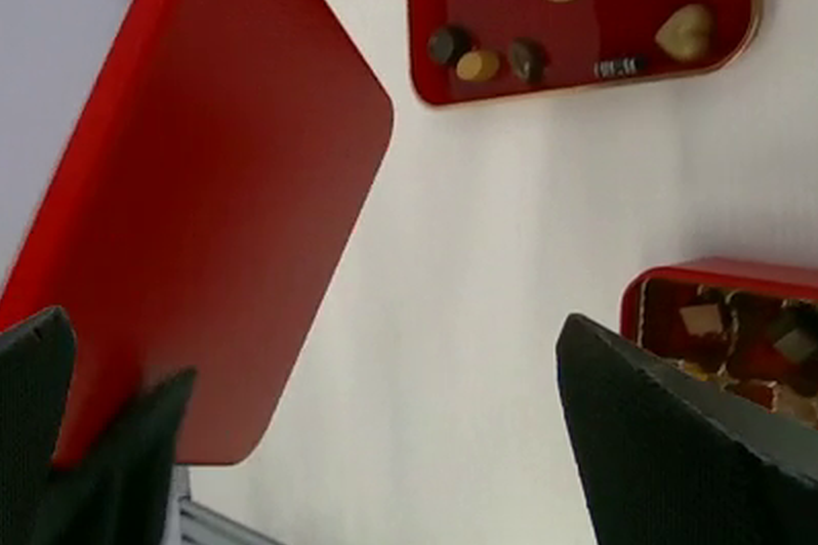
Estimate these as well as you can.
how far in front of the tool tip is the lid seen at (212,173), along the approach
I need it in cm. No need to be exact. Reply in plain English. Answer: Counting only the direction the gripper points, the lid seen at (212,173) is ahead of the jaw tips by 10 centimetres.
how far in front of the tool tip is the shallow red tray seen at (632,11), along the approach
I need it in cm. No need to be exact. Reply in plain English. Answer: The shallow red tray seen at (632,11) lies ahead of the gripper tips, along the gripper axis, by 30 centimetres.
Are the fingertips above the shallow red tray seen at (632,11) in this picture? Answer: No.
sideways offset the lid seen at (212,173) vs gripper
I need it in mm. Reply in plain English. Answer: Relative to the jaws, the side-to-side position of the lid seen at (212,173) is 35 millimetres left.
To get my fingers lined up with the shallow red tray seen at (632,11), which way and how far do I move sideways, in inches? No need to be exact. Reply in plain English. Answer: Laterally, the shallow red tray seen at (632,11) lies away from the gripper tips by 7 inches right.
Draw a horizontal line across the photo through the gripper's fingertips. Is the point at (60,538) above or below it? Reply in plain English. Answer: The point at (60,538) appears below the gripper's fingertips in the photo.
